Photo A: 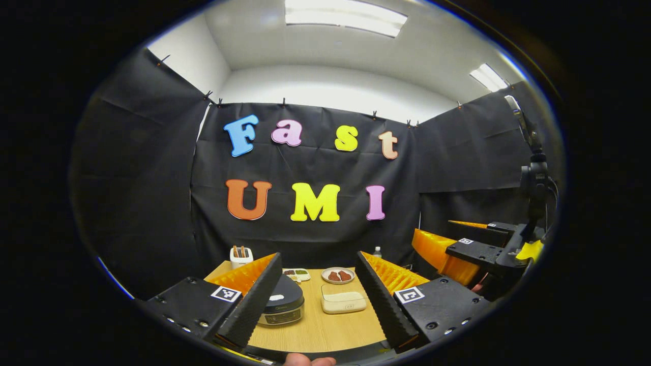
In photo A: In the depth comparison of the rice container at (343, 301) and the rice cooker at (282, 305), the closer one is the rice cooker.
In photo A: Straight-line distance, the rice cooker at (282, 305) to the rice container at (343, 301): 28.3 centimetres.
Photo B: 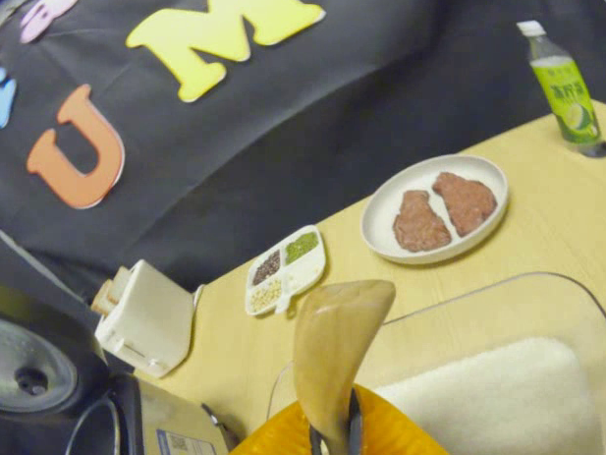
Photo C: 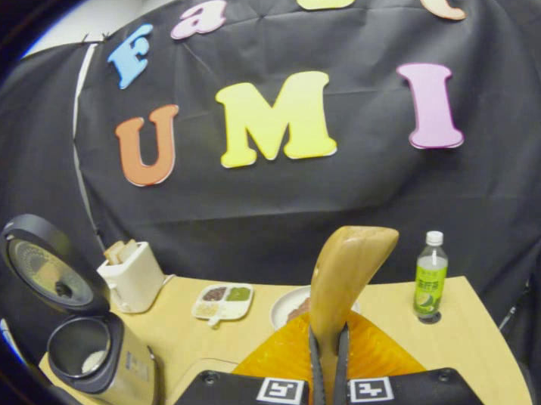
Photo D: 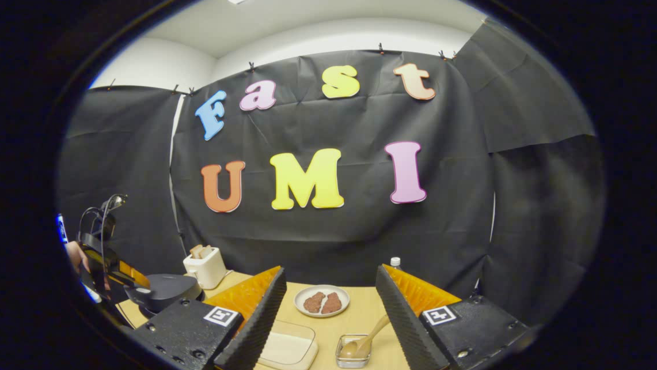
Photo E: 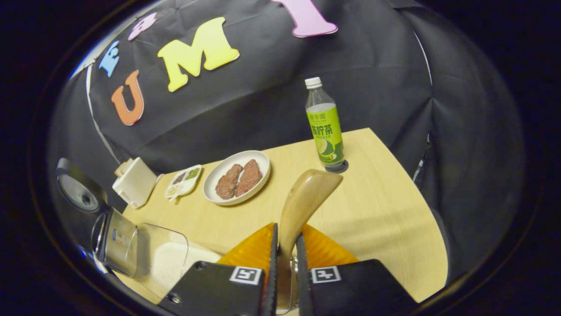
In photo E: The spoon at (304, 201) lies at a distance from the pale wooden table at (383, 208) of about 19.6 centimetres.
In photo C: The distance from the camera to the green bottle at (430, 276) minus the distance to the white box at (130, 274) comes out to -21.3 centimetres.
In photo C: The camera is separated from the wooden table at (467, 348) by 24.5 centimetres.
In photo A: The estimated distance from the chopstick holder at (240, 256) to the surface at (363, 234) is 85.0 centimetres.
